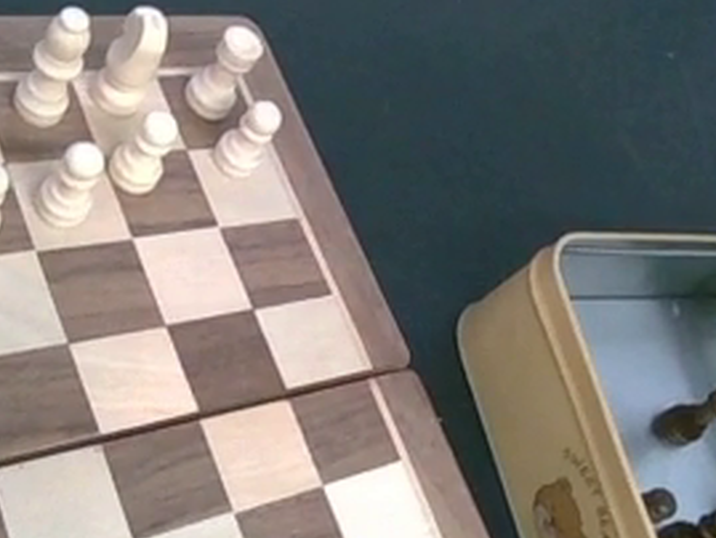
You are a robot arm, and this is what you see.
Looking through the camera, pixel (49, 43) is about 12 in away.
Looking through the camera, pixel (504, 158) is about 18 in away.
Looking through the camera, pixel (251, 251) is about 13 in away.
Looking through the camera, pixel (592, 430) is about 13 in away.
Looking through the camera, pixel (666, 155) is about 21 in away.
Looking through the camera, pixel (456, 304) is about 16 in away.
